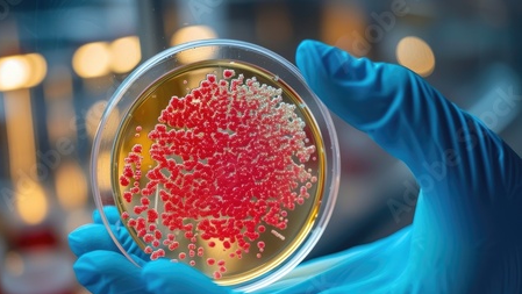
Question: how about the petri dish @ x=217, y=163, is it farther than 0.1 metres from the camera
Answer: Yes

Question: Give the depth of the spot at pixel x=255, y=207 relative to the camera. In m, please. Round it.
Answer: 0.35

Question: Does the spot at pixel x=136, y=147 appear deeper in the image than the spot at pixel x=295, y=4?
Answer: No

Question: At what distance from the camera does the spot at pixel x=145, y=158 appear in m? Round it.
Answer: 0.34

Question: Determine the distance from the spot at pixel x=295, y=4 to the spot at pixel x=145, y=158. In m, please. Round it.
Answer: 0.15

